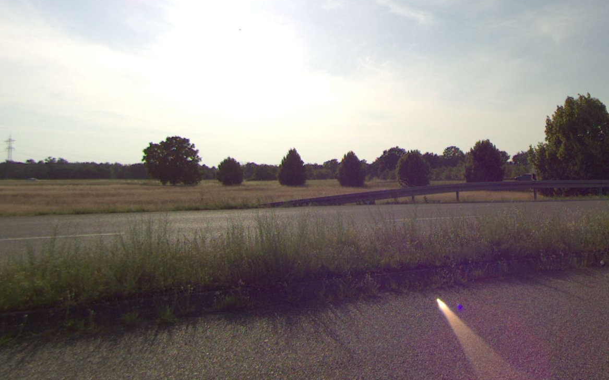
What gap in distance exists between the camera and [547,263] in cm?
686

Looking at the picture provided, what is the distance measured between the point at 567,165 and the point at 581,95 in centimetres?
430

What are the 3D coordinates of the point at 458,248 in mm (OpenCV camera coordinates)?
(2129, 781, 6925)

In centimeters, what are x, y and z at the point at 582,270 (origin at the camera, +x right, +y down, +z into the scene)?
(374, 105, 657)

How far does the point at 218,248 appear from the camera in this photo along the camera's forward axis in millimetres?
6112

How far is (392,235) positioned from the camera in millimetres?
6983

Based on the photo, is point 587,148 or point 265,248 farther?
point 587,148

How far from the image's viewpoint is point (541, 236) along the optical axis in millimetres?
7480

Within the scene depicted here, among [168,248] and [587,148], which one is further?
[587,148]

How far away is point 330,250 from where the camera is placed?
20.7 feet

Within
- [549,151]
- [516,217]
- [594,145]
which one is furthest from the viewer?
[549,151]

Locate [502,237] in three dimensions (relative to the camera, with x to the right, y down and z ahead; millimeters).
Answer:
(2849, 672, 7119)

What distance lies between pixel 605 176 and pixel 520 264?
1865cm

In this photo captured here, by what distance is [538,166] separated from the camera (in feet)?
92.0

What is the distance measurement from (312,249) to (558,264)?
356 cm

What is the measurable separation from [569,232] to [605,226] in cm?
80

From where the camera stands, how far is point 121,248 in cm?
569

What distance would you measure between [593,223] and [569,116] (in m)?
21.2

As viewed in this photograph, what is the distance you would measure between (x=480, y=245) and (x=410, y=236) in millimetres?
989

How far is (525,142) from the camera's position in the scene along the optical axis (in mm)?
28579

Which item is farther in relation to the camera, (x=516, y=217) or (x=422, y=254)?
(x=516, y=217)

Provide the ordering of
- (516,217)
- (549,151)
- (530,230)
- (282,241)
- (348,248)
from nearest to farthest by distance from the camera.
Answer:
(282,241) < (348,248) < (530,230) < (516,217) < (549,151)

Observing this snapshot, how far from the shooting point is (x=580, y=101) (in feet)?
86.2
